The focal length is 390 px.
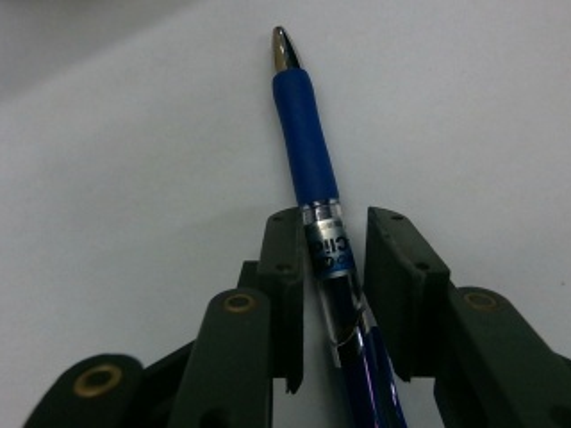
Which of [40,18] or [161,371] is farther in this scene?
[40,18]

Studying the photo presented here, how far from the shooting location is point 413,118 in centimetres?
11.7

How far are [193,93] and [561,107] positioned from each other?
0.375ft

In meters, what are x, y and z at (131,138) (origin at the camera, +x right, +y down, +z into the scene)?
(-0.047, -0.023, 0.120)

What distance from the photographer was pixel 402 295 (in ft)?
0.234

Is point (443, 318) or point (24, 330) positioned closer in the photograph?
point (443, 318)

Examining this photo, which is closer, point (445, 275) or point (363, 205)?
point (445, 275)

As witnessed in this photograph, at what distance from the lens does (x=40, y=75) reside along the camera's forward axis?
0.406ft

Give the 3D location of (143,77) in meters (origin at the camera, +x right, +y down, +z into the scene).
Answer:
(-0.044, -0.043, 0.122)

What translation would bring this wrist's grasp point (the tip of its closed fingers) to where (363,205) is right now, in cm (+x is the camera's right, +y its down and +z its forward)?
(0.8, -1.0, 0.1)

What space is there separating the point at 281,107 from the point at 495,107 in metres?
0.068

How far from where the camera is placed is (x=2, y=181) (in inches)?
4.69

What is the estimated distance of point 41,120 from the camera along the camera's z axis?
122 millimetres

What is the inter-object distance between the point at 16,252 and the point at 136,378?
0.274 ft

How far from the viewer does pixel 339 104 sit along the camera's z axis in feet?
0.390

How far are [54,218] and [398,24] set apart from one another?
122 millimetres

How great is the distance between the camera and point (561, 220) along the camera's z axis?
11.1 cm

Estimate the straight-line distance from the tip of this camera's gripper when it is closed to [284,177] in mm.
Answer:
24

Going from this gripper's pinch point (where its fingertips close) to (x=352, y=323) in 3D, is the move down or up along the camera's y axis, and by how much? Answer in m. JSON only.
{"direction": "down", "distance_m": 0.017}

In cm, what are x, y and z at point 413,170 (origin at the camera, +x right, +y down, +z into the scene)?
(3.8, -1.3, 11.5)

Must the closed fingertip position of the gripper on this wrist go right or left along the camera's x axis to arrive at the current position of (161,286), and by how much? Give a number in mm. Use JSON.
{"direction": "left", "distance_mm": 50}

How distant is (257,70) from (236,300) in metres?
0.080

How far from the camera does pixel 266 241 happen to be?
82mm

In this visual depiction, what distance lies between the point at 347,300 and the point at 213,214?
0.049 m

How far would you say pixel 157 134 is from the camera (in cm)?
11.9
